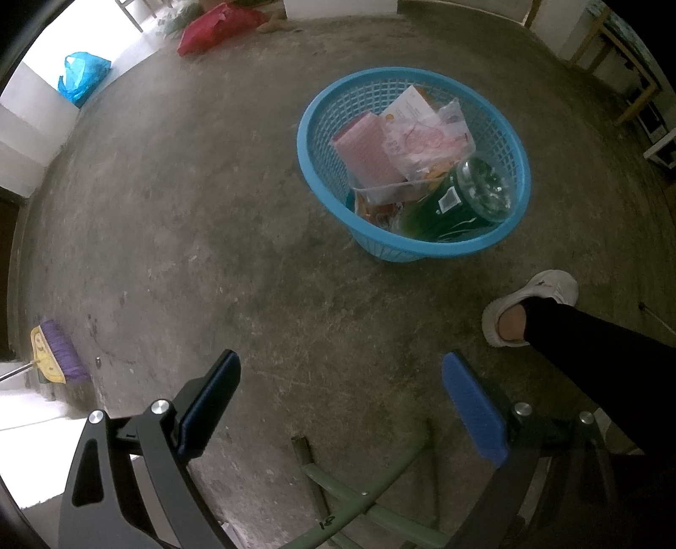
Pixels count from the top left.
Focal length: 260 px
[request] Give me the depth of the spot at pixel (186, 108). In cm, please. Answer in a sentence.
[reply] From where the picture was taken, the spot at pixel (186, 108) is about 52 cm away.
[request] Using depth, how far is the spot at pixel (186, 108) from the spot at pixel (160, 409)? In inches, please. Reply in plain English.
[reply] Straight-line distance, the spot at pixel (186, 108) to the spot at pixel (160, 409): 32 in.
